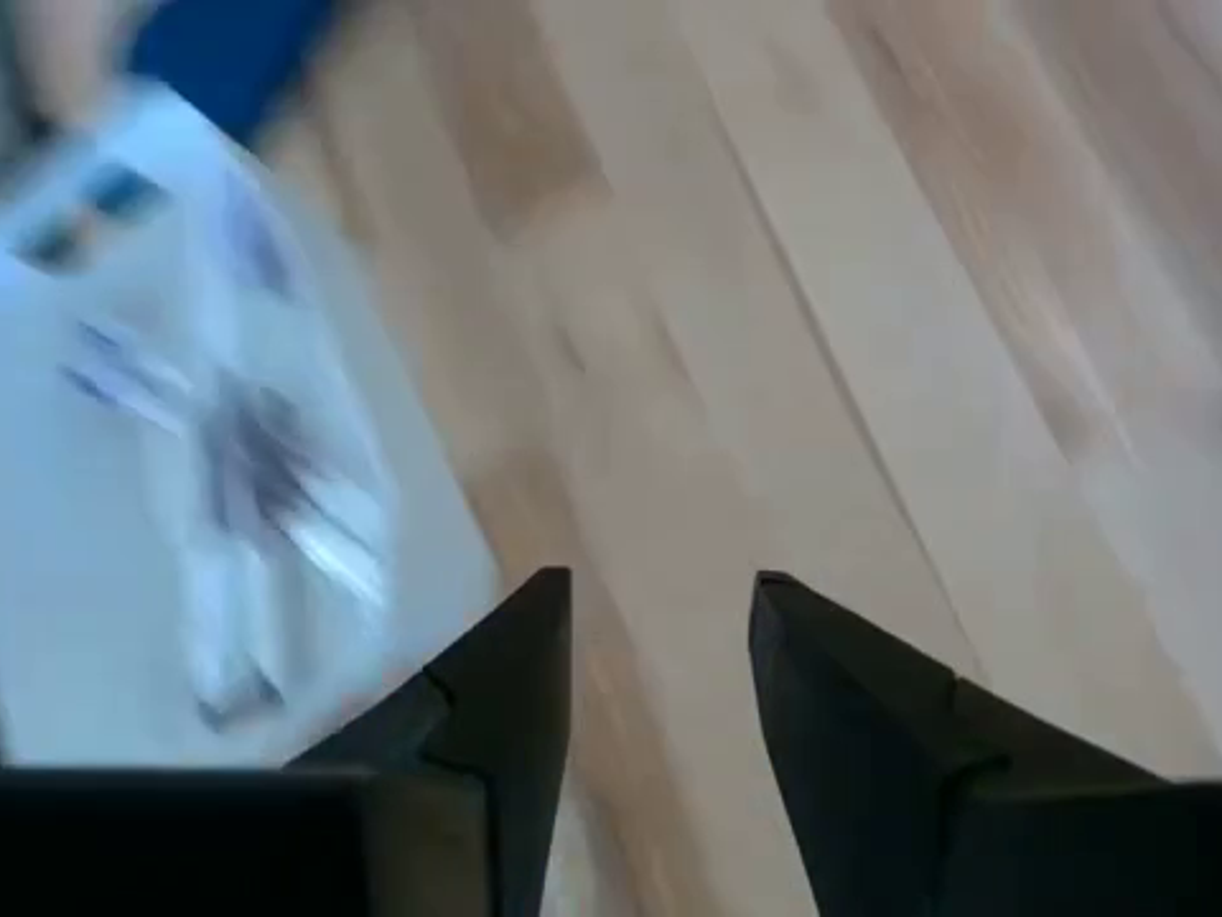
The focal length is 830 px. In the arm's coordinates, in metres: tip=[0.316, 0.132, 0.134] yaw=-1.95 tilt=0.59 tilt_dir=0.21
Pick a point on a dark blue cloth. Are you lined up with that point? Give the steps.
Dark blue cloth: pixel (220, 49)
Going straight down, the gripper lands at: (794, 580)
Offset right in the image: about -0.219 m
Offset up in the image: about 0.209 m
Image right, in the arm's axes = (cos(yaw), sin(yaw)) = (cos(-1.95), sin(-1.95)) = (-0.370, -0.929)
Image up, in the arm's axes = (-sin(yaw), cos(yaw)) = (0.929, -0.370)
Move = offset right * image right + offset up * image up = -0.219 * (-0.370, -0.929) + 0.209 * (0.929, -0.370) = (0.275, 0.126) m
Goal = tip + move = (0.316, 0.132) + (0.275, 0.126) = (0.591, 0.258) m
Length of the move = sqrt(0.275^2 + 0.126^2) = 0.302 m
Lined up (within 0.02 m)? 0.302 >= 0.02, so no
